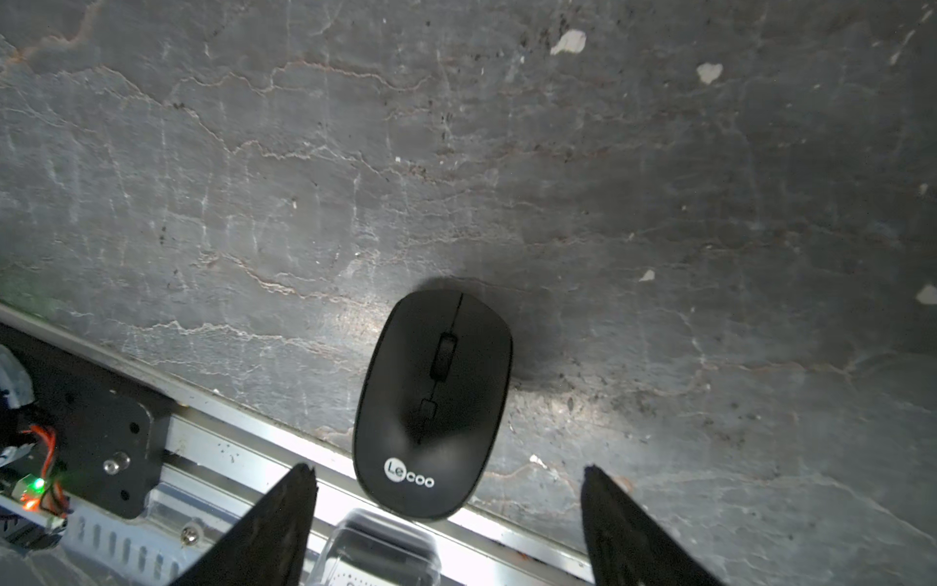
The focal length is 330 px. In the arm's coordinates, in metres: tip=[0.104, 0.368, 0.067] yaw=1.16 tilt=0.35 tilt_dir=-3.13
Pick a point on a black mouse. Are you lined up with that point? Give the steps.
Black mouse: at (433, 403)
Where the gripper would land: (465, 421)
Offset right in the picture ≈ -0.013 m
Offset up in the picture ≈ 0.006 m
Picture right, in the arm's axes = (cos(yaw), sin(yaw)) = (cos(1.16), sin(1.16)) = (0.399, 0.917)
Picture up, in the arm's axes = (-sin(yaw), cos(yaw)) = (-0.917, 0.399)
Move = offset right × picture right + offset up × picture up = -0.013 × (0.399, 0.917) + 0.006 × (-0.917, 0.399) = (-0.011, -0.010) m
Target = tip + move = (0.104, 0.368) + (-0.011, -0.010) = (0.093, 0.358) m
Distance to move = √((-0.011)² + (-0.010)²) = 0.015 m
Lined up (within 0.02 m)? 0.015 < 0.02, so yes
